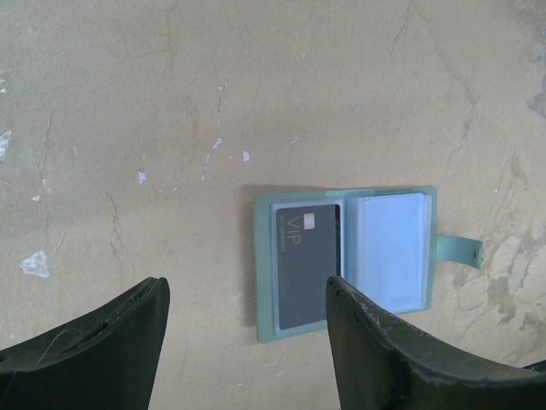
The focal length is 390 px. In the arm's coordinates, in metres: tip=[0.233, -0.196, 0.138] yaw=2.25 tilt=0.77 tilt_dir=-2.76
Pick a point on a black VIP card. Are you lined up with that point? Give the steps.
Black VIP card: pixel (307, 224)
Where the gripper would land, going straight down: (203, 238)
Error right in the image ≈ 0.071 m
Error up in the image ≈ 0.010 m
Image right, in the arm's axes = (cos(yaw), sin(yaw)) = (cos(2.25), sin(2.25)) = (-0.628, 0.778)
Image up, in the arm's axes = (-sin(yaw), cos(yaw)) = (-0.778, -0.628)
Move = error right × image right + error up × image up = 0.071 × (-0.628, 0.778) + 0.010 × (-0.778, -0.628) = (-0.052, 0.049) m
Goal = tip + move = (0.233, -0.196) + (-0.052, 0.049) = (0.181, -0.147) m
Distance to move = √((-0.052)² + 0.049²) = 0.071 m
Lined up (within 0.02 m)? 0.071 ≥ 0.02, so no
